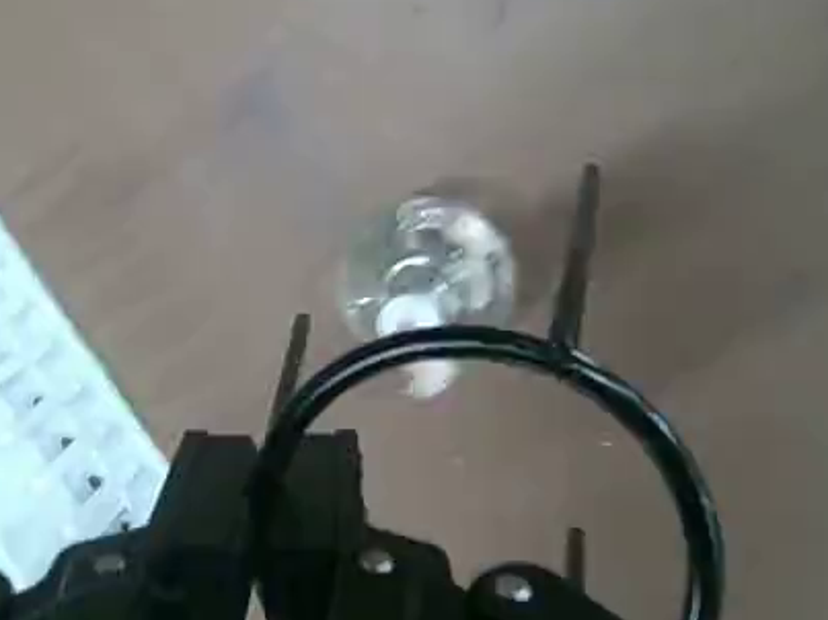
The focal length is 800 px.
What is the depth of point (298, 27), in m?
0.378
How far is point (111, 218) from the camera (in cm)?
42.5
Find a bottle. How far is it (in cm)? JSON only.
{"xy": [418, 241], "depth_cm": 38.1}
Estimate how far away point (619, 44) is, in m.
0.346
